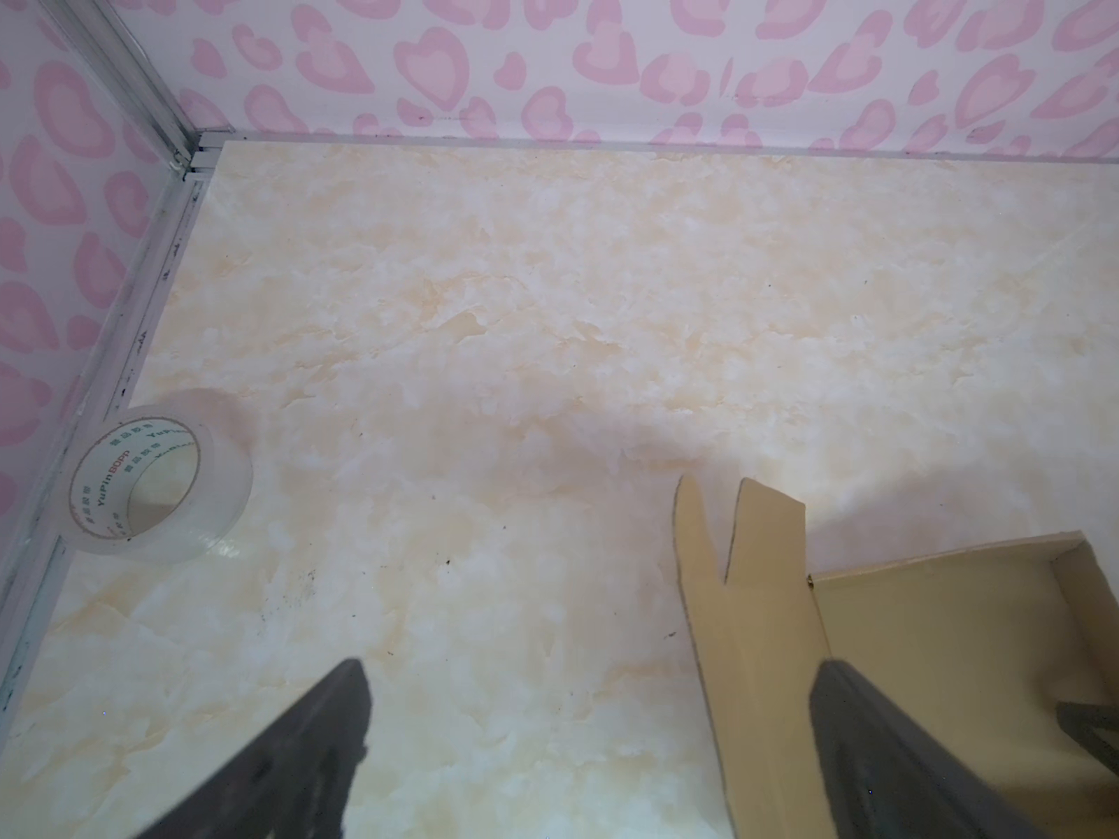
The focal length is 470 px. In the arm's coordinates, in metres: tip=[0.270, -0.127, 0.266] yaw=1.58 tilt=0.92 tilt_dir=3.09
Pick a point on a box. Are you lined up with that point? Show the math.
Box: at (986, 633)
Going straight down, the gripper lands at: (555, 670)
Gap right in the picture ≈ 0.301 m
Gap up in the picture ≈ 0.018 m
Picture right, in the arm's axes = (cos(yaw), sin(yaw)) = (cos(1.58), sin(1.58)) = (-0.009, 1.000)
Picture up, in the arm's axes = (-sin(yaw), cos(yaw)) = (-1.000, -0.009)
Move = gap right × picture right + gap up × picture up = 0.301 × (-0.009, 1.000) + 0.018 × (-1.000, -0.009) = (-0.021, 0.301) m
Goal = tip + move = (0.270, -0.127) + (-0.021, 0.301) = (0.249, 0.174) m
Length of the move = √((-0.021)² + 0.301²) = 0.302 m
Lined up (within 0.02 m)? 0.302 ≥ 0.02, so no
